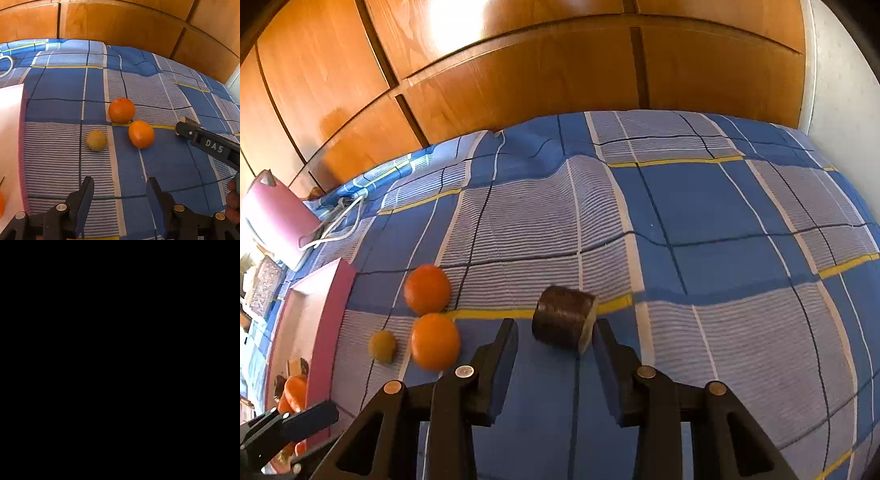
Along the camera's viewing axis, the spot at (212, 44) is 0.424 meters out.
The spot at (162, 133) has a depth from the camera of 0.224 meters.
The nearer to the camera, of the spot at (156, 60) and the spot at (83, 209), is the spot at (83, 209).
